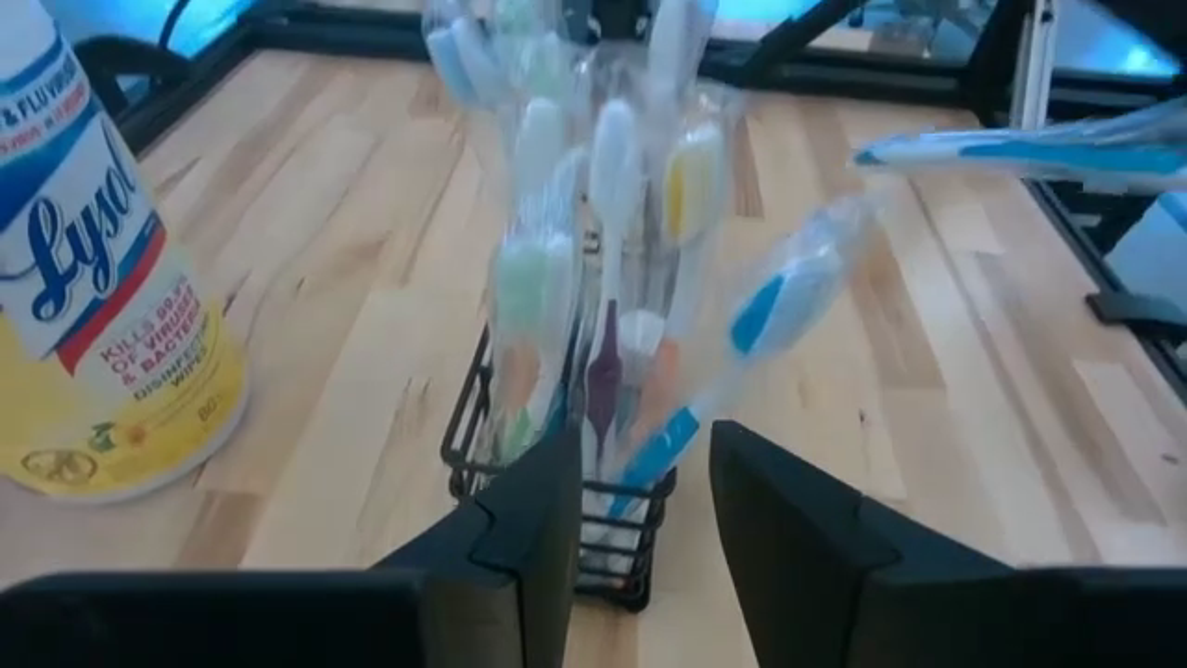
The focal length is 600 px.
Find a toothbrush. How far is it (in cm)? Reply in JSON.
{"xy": [616, 158], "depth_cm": 15.6}
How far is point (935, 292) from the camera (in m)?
0.407
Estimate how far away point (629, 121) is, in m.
0.152
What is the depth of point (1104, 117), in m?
0.583
